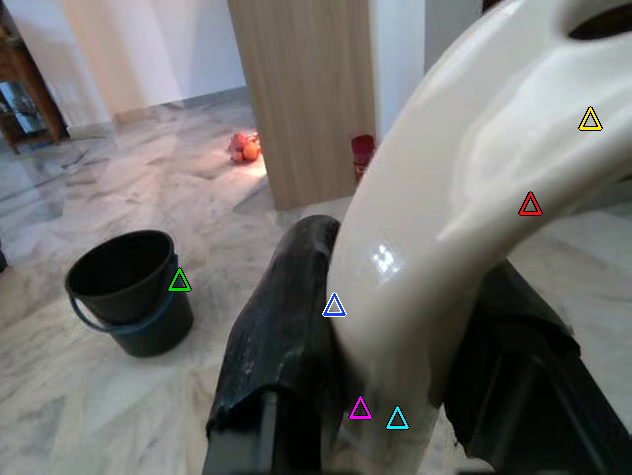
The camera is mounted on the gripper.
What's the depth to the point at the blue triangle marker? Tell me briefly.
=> 0.063 meters or so.
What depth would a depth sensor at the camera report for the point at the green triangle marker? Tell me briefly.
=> Close to 1.071 meters.
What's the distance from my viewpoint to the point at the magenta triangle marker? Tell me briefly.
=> It's 0.069 meters away.
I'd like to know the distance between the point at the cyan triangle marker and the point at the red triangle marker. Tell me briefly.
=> Just about 0.044 meters.
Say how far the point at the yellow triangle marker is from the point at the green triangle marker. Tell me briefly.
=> The distance is about 1.099 meters.
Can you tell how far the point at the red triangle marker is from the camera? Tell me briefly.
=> About 0.064 meters.
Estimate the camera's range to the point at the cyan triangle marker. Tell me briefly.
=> Depth: 0.072 meters.
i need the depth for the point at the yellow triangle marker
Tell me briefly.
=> About 0.061 meters.
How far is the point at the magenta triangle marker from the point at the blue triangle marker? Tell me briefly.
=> Roughly 0.021 meters.
